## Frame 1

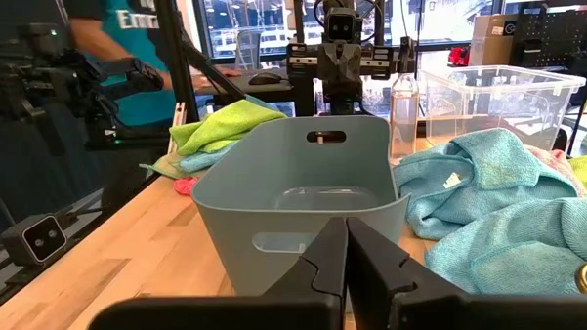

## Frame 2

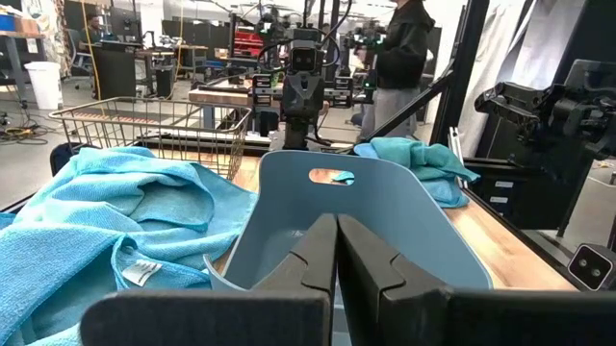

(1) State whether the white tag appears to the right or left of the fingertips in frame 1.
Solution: Right
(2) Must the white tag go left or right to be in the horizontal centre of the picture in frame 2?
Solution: Right
